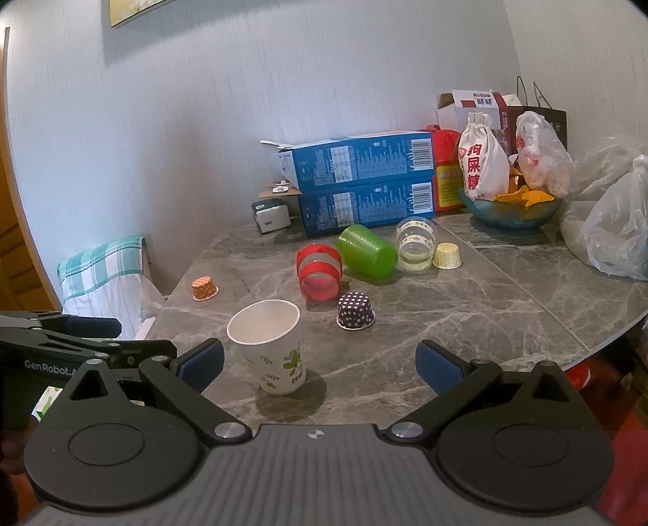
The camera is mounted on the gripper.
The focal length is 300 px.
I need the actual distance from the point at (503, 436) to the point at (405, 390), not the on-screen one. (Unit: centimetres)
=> Roughly 23.7 cm.
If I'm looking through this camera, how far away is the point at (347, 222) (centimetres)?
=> Roughly 68.0 cm.
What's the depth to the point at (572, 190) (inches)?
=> Roughly 16.3 in.
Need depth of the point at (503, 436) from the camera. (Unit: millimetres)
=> Roughly 47 mm.
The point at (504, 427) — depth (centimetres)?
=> Roughly 5.0 cm.
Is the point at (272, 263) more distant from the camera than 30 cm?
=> Yes.
